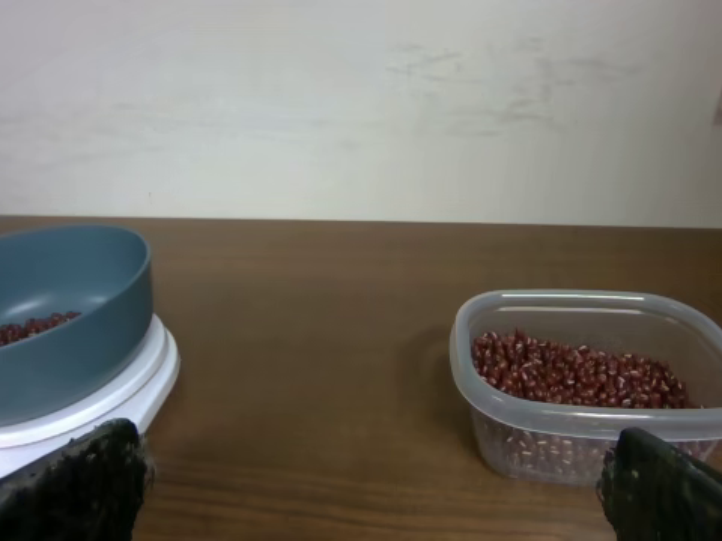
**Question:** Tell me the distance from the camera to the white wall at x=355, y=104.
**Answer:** 0.565 meters.

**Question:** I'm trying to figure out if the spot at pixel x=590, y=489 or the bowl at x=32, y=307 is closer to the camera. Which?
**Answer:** The spot at pixel x=590, y=489.

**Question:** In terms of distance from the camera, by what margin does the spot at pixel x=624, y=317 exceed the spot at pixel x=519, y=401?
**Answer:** 0.077 meters.

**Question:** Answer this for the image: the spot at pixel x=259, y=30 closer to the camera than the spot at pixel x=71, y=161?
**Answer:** Yes.

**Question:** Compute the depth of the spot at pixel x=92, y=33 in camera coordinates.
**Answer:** 0.566 meters.

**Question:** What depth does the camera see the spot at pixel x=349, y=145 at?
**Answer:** 0.589 meters.

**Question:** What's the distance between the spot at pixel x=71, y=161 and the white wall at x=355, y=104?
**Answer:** 0.382 meters.

